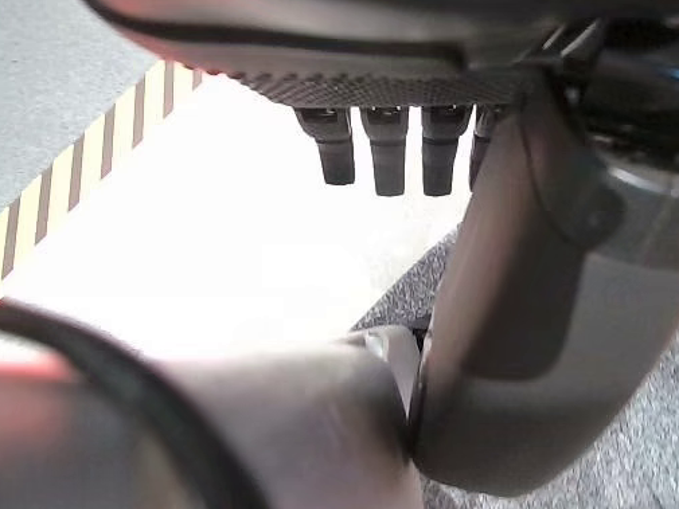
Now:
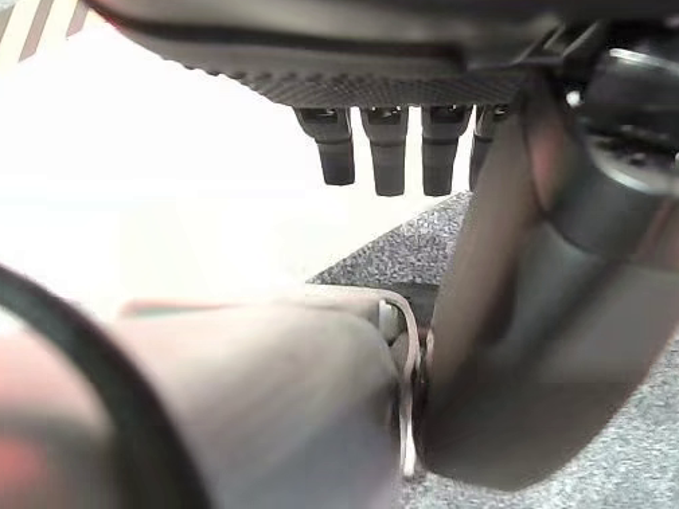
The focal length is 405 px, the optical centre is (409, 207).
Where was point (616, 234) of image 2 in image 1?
on the gripper
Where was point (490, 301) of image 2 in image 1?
on the gripper
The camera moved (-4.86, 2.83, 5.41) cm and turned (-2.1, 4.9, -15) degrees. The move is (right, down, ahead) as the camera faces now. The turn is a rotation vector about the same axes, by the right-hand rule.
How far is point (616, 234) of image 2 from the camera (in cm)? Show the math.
Same point in image 1: it moves with the camera, so can't triangulate
Estimated depth: about 4.2 cm
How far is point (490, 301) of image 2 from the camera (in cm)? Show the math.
Same point in image 1: it moves with the camera, so can't triangulate
Estimated depth: about 6.1 cm
